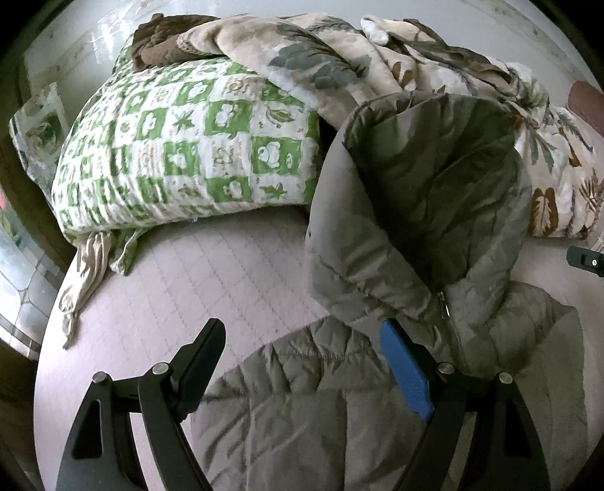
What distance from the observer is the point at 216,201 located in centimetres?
23.8

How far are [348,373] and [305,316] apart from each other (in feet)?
0.291

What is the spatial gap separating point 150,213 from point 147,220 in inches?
1.06

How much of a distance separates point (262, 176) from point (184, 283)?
0.182 meters

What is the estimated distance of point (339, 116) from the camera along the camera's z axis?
0.205 m

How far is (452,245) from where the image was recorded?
0.800ft

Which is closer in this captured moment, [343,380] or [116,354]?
[343,380]

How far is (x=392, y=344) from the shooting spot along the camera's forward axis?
0.096 metres

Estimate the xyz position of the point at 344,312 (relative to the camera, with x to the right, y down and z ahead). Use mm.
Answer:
(38, 47, 199)

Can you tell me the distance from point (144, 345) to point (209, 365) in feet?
0.745

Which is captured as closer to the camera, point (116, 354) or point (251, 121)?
point (251, 121)

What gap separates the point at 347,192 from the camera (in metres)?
0.147

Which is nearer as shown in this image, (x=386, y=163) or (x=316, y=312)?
(x=386, y=163)

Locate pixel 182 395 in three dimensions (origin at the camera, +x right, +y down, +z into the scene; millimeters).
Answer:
(-41, 47, 62)

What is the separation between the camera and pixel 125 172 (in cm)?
20.3

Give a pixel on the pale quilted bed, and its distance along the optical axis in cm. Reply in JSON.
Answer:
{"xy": [211, 272], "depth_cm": 29.6}

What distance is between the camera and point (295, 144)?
191 millimetres

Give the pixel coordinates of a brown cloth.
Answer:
[162,41]

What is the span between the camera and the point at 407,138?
0.151 m
